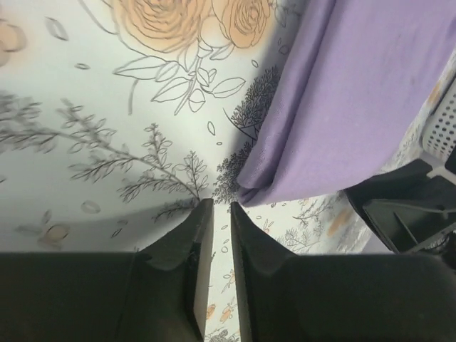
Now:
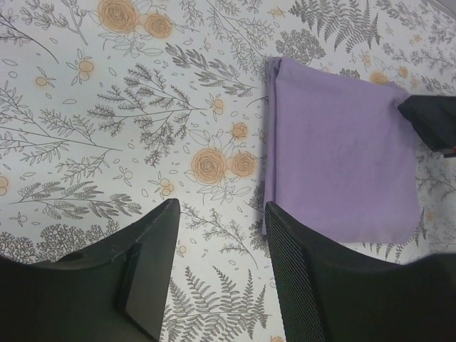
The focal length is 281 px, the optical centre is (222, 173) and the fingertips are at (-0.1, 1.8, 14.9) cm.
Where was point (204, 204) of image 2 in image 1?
[133, 113]
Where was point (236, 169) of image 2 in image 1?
[230, 25]
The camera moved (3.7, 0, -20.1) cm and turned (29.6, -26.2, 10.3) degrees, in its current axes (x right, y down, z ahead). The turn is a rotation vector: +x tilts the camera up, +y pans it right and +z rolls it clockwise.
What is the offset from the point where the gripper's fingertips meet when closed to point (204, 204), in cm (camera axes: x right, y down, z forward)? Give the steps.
Match in image 1: (133, 113)
Lens distortion: small
With the camera's turn undone = (133, 113) rotated by (-29.6, 26.2, -10.3) degrees = (271, 268)
Shift in x = 271 - 204 = 67 px
Pixels from centre = 271 - 222 = 49 px
Depth = (focal length * move right - pixels from centre * move ahead) / shift = (281 * 3.7 - 49 * (-20.1)) / 67 = (1039.7 - (-984.9)) / 67 = 2024.6 / 67 = 30.2 cm
Right of the camera = (x - centre x) * depth / focal length = (204 - 222) * 30.2 / 281 = -1.9 cm
Down from the camera = (y - centre y) * depth / focal length = (204 - 173) * 30.2 / 281 = 3.3 cm
From the fingertips = (right, down, depth) - fingertips = (-1.9, 3.3, 30.2) - (-0.1, 1.8, 14.9) = (-1.8, 1.5, 15.3) cm
Between the fingers? no
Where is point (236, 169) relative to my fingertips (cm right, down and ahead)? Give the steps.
Match in image 1: (230, 25)
Lens distortion: small
With the camera's turn undone = (230, 25) rotated by (-29.6, 26.2, -10.3) degrees = (348, 166)
Shift in x = 348 - 236 = 112 px
Pixels from centre = 348 - 222 = 126 px
Depth = (focal length * move right - pixels from centre * move ahead) / shift = (281 * 3.7 - 126 * (-20.1)) / 112 = (1039.7 - (-2532.6)) / 112 = 3572.3 / 112 = 31.9 cm
Right of the camera = (x - centre x) * depth / focal length = (236 - 222) * 31.9 / 281 = 1.6 cm
Down from the camera = (y - centre y) * depth / focal length = (169 - 173) * 31.9 / 281 = -0.5 cm
From the fingertips = (right, down, depth) - fingertips = (1.6, -0.5, 31.9) - (-0.1, 1.8, 14.9) = (1.7, -2.3, 17.0) cm
Between the fingers? no
